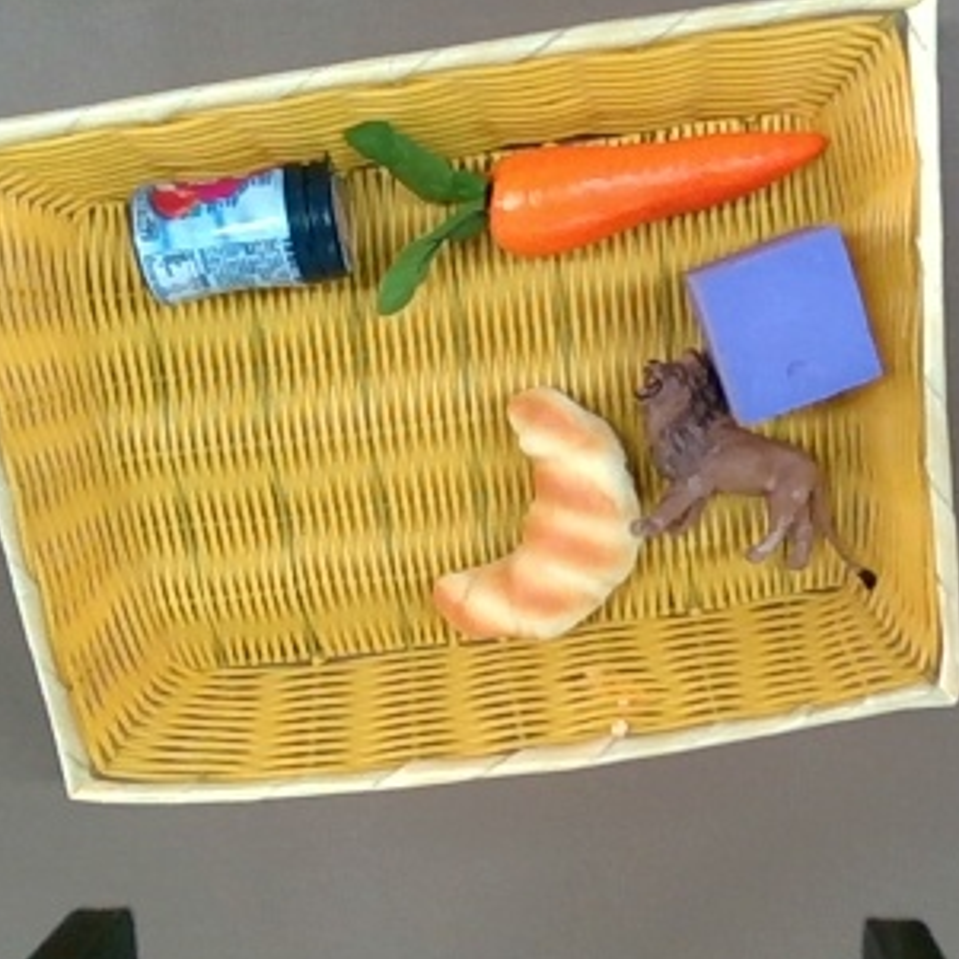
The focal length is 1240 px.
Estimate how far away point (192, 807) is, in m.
0.59
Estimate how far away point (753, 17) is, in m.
0.45
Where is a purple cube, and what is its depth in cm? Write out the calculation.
Pixel: (782, 301)
Edges: (759, 247), (814, 400)
Apparent size = sqrt((814 - 759)**2 + (400 - 247)**2) = 163 px
Actual size ~ 6.3 cm
Distance from the camera = focal length * actual size / apparent size = 1240 * 6.3 / 163 = 47.9 cm
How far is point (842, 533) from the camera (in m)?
0.55
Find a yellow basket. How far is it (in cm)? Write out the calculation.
Pixel: (243, 482)
Edges: (411, 54), (524, 768)
Apparent size = sqrt((524 - 411)**2 + (768 - 54)**2) = 723 px
Actual size ~ 29.0 cm
Distance from the camera = focal length * actual size / apparent size = 1240 * 29.0 / 723 = 49.7 cm
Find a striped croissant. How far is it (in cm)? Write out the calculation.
Pixel: (575, 552)
Edges: (510, 635), (598, 419)
Apparent size = sqrt((598 - 510)**2 + (635 - 419)**2) = 233 px
Actual size ~ 10.3 cm
Distance from the camera = focal length * actual size / apparent size = 1240 * 10.3 / 233 = 54.8 cm
